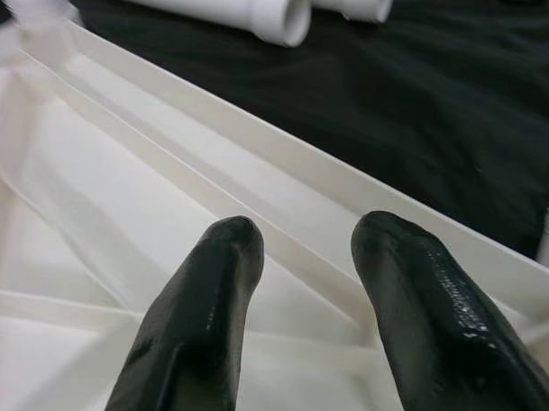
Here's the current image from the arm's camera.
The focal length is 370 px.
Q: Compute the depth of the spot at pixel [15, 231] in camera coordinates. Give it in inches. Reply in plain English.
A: Depth: 7.3 inches.
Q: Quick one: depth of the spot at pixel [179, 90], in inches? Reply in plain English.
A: 9.1 inches, roughly.
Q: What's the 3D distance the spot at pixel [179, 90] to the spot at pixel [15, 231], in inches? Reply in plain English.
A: Close to 4.8 inches.
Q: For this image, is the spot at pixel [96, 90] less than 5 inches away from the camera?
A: No.
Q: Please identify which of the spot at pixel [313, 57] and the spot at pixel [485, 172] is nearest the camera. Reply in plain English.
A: The spot at pixel [485, 172] is nearer the lens.
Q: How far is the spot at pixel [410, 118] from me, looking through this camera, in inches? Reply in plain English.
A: That's 8.8 inches.
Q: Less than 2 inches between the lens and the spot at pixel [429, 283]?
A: No.
